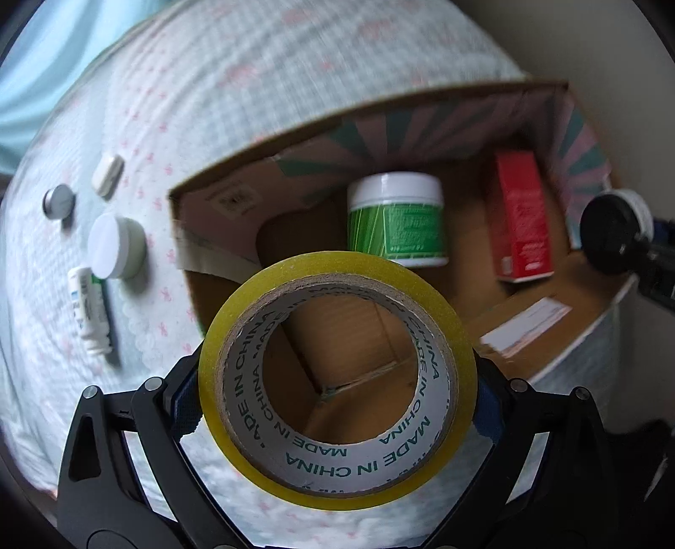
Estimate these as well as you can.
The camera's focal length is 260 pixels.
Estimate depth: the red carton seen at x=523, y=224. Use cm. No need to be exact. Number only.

16

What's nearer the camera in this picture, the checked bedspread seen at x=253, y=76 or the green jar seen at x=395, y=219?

green jar

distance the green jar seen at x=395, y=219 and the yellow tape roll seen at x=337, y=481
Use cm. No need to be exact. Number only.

13

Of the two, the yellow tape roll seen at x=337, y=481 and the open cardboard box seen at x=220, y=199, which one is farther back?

open cardboard box

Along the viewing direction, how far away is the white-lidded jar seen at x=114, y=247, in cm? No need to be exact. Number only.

18

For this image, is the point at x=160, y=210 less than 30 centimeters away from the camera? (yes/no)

yes

